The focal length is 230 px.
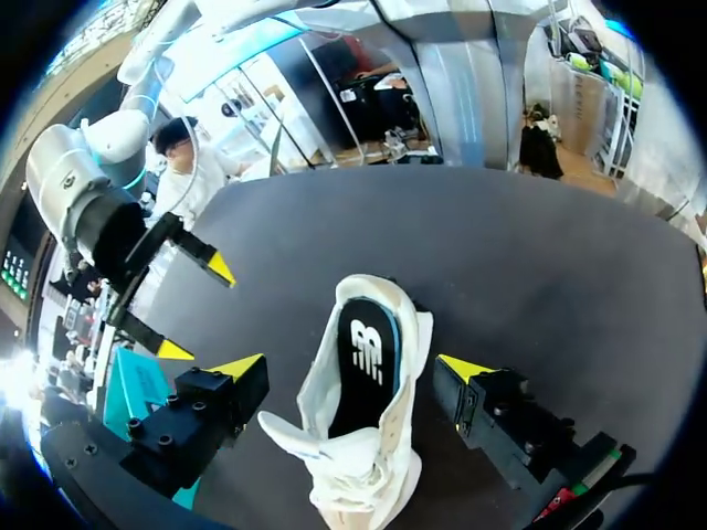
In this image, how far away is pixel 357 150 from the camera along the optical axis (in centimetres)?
195.0

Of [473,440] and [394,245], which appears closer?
[473,440]

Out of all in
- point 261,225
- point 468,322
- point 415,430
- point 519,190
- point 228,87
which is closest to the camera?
point 415,430

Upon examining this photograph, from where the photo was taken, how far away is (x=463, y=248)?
0.287 m

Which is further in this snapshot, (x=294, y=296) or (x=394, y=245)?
(x=294, y=296)

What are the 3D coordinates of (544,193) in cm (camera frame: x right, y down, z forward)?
(30.9, -12.3, 26.5)

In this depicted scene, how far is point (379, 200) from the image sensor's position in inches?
15.54

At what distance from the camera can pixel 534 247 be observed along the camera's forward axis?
0.241 metres

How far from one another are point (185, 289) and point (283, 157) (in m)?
1.689

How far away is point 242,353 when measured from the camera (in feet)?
1.142

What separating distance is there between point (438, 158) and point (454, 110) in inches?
21.88

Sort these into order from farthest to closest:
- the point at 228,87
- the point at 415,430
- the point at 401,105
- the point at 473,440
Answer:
the point at 228,87 → the point at 401,105 → the point at 415,430 → the point at 473,440

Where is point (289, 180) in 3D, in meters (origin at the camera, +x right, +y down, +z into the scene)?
(-0.162, -0.236, 0.569)

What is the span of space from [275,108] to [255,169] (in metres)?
1.427

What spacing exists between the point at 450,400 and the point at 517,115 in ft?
2.533

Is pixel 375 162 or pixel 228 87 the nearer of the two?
pixel 375 162

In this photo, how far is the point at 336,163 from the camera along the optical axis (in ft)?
6.446

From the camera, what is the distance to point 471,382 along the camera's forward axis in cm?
6.5

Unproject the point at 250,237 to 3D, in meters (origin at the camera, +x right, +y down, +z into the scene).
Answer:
(-0.237, -0.076, 0.508)

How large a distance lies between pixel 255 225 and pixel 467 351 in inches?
20.01

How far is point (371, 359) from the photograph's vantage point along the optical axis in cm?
19.4

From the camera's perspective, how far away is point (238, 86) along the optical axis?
233.1cm

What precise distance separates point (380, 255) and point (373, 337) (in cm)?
16.6
